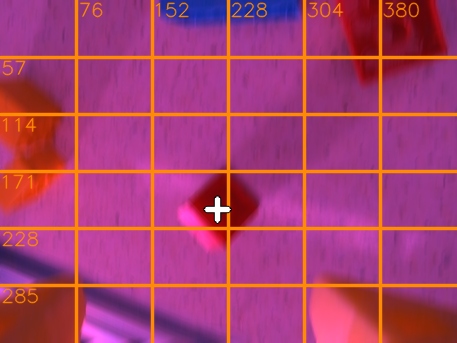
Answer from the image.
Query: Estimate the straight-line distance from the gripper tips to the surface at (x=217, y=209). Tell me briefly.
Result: Roughly 9.6 cm.
